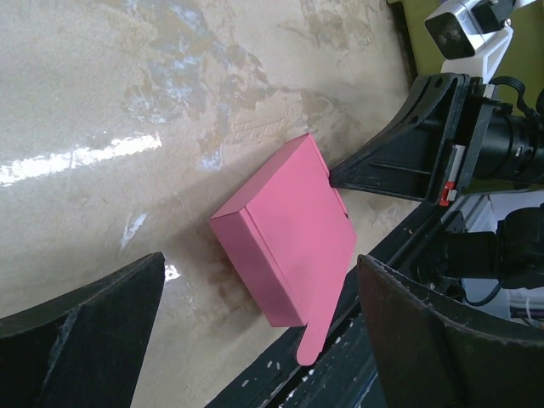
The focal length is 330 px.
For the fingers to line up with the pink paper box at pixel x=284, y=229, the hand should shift 1.3cm to the right.
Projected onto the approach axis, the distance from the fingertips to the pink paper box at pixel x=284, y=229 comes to 4.4cm.
